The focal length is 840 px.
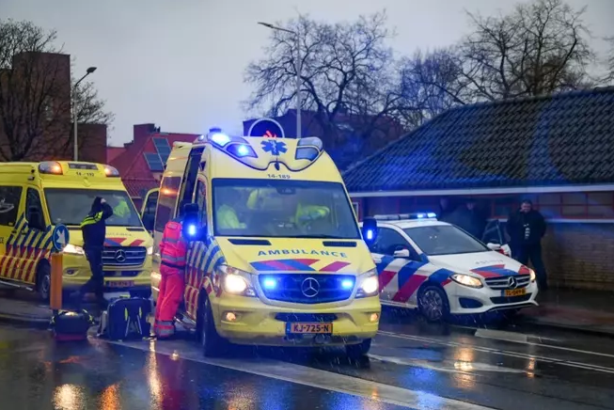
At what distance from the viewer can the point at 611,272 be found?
18343 mm

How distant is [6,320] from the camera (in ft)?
43.6

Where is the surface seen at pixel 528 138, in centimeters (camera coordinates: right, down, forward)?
(557, -166, 2110)

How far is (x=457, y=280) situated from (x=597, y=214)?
21.4 feet

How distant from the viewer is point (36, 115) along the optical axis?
110 feet

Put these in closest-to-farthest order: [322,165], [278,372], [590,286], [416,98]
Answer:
[278,372] → [322,165] → [590,286] → [416,98]

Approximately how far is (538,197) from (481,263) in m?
6.52

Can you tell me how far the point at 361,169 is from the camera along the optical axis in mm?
24698

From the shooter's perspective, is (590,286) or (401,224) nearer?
(401,224)

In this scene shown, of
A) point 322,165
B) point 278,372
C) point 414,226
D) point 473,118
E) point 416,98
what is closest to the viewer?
point 278,372

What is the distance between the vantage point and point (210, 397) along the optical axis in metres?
7.89

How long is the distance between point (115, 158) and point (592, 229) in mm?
60075

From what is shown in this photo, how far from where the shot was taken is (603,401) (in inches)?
318

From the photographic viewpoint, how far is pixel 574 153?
1942cm

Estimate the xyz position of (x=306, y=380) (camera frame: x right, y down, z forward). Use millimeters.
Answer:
(-10, 1833, 8719)

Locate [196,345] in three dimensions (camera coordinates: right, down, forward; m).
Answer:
(-1.44, 1.83, 10.84)

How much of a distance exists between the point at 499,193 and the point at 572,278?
8.49ft

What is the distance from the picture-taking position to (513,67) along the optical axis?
46.2 metres

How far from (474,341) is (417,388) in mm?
3724

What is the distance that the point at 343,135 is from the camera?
154 feet

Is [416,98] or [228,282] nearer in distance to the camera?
[228,282]

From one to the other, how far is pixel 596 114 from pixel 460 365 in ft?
40.2

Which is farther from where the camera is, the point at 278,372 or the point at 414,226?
the point at 414,226
